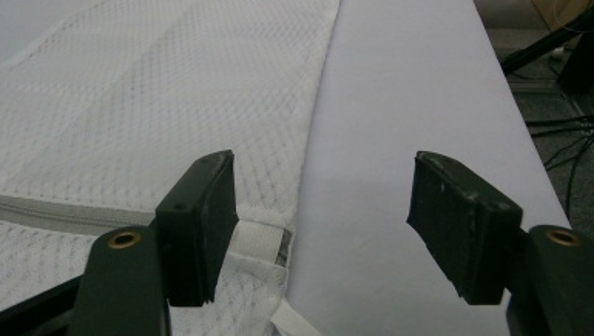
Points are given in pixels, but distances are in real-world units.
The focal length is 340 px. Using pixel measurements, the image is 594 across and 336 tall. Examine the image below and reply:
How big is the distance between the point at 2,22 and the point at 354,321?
0.49 metres

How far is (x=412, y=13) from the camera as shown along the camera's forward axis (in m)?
0.29

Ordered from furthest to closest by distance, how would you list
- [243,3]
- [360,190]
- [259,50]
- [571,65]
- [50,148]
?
[571,65] > [243,3] > [259,50] > [50,148] > [360,190]

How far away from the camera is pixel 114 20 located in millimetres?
358

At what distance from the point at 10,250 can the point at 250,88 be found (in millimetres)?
168

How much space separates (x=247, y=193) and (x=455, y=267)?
4.64 inches

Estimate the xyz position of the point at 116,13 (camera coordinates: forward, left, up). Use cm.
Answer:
(37.3, 20.1, 17.3)

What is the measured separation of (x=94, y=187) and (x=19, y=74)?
7.42 inches

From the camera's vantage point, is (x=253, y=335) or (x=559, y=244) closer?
(x=559, y=244)

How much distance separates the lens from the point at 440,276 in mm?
139

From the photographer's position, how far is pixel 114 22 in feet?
1.17

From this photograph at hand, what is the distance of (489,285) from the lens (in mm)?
77

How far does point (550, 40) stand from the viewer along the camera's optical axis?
3.493 ft

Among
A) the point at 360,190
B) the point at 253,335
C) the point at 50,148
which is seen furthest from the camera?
the point at 50,148

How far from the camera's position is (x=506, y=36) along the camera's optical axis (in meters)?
1.39

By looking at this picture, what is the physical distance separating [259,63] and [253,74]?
0.01m

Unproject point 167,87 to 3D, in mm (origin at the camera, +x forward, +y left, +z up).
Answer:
(260, 100, 63)

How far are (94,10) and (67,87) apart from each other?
16.3 cm

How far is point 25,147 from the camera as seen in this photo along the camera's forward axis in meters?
0.23

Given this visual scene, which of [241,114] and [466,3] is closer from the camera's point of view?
[241,114]

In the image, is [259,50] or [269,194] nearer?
[269,194]

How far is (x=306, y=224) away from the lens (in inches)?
6.46

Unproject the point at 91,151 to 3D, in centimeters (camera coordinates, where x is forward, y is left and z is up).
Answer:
(21.9, 13.3, 1.1)
